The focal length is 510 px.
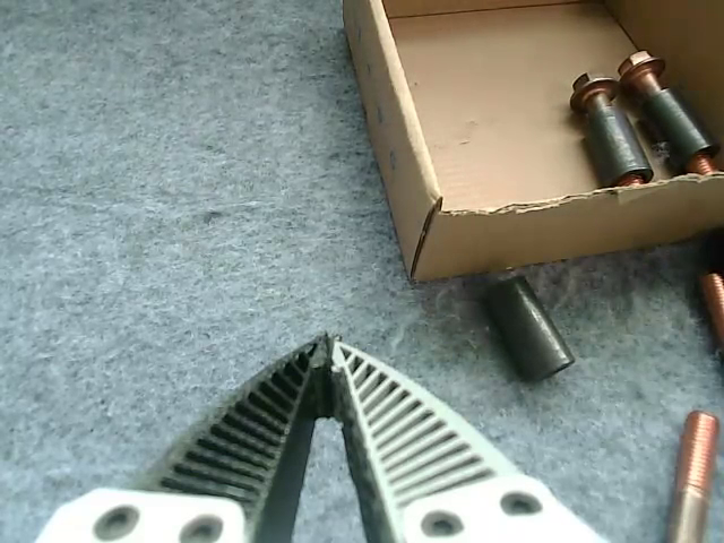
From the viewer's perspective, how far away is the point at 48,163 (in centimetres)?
21.7

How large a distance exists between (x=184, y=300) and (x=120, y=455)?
0.056 meters

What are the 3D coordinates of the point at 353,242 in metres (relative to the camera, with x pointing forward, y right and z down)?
(0.204, -0.003, -0.011)

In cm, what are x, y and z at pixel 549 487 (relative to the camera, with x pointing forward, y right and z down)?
(16.4, 6.0, 6.9)

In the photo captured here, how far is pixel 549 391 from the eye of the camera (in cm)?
17.9

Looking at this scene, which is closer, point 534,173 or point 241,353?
point 241,353

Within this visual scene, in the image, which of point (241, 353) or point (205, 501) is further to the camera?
point (241, 353)

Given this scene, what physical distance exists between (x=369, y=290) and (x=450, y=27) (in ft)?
0.503

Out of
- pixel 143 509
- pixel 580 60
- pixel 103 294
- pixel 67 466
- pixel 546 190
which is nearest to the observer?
pixel 143 509

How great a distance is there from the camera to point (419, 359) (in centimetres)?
18.2

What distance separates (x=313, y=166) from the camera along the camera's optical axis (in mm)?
221

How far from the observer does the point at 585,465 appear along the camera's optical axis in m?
0.168

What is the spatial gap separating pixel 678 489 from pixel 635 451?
0.052 ft

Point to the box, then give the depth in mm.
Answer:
(542, 232), 173 mm

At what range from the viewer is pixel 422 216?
0.528 ft

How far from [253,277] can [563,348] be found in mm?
114

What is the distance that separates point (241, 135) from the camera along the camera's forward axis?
22.8 centimetres

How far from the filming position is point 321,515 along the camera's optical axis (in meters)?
0.159
